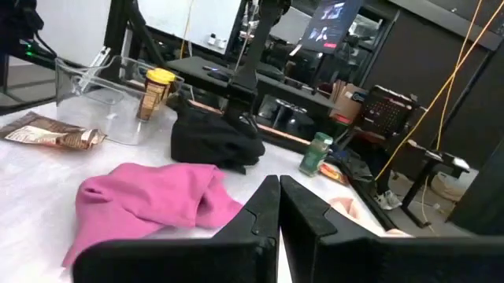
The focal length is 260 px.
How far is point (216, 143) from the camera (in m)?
0.480
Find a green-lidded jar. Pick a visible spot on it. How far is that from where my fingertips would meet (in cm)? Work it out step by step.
Where the fingertips would meet: at (280, 185), depth ≈ 10.9 cm
Green-lidded jar: at (316, 153), depth ≈ 62.0 cm
Ahead = object depth - fingertip depth = 62.0 - 10.9 = 51.1 cm
Right of the fingertips ≈ 13.8 cm
Down from the fingertips ≈ 0.9 cm
Distance = √(ahead² + right² + down²) = √(51.1² + 13.8² + 0.9²) = 52.9 cm
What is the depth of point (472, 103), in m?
2.222
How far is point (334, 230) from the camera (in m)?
0.061
